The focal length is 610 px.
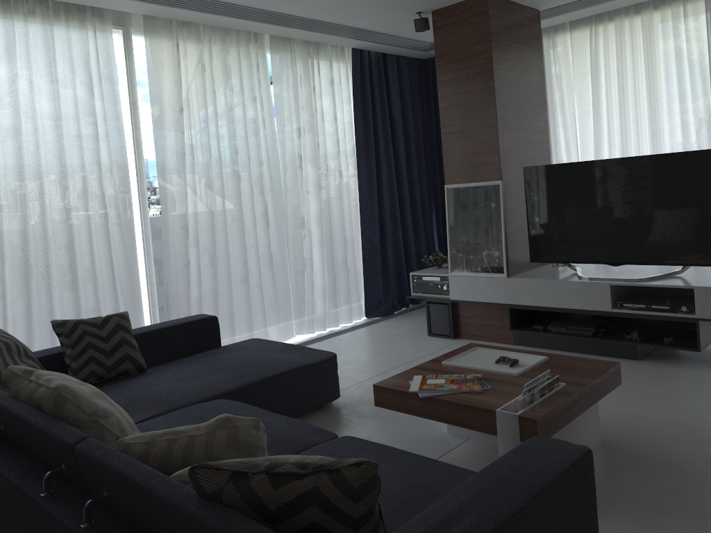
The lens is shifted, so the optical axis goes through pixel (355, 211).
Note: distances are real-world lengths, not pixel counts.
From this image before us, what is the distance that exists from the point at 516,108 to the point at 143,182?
9.16ft

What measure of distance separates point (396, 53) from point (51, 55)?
3.29 meters

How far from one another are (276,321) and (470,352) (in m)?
2.26

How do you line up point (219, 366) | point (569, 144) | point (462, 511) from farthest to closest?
point (569, 144) > point (219, 366) > point (462, 511)

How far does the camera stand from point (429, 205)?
21.4ft

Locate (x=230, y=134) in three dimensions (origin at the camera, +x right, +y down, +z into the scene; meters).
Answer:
(-0.97, -0.60, 4.75)

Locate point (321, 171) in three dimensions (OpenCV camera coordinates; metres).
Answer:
(-0.31, -0.36, 5.49)

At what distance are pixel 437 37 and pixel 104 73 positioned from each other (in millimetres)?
2426

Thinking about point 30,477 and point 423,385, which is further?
point 423,385

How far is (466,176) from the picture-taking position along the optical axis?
463cm

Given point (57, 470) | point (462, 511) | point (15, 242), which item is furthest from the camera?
point (15, 242)

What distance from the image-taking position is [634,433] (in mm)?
2820

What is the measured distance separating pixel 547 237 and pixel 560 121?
66.5 inches

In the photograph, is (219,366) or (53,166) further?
(53,166)

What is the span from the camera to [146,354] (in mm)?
3574

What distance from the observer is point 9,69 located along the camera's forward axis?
367cm

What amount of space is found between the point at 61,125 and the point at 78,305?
45.0 inches

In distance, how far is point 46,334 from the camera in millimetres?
3801

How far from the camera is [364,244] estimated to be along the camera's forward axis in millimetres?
5807

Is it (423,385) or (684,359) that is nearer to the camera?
(423,385)

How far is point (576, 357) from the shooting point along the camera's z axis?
2.91m

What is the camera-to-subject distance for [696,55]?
4860 millimetres

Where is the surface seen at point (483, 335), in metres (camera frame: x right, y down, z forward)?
(0.97, 0.94, 4.65)
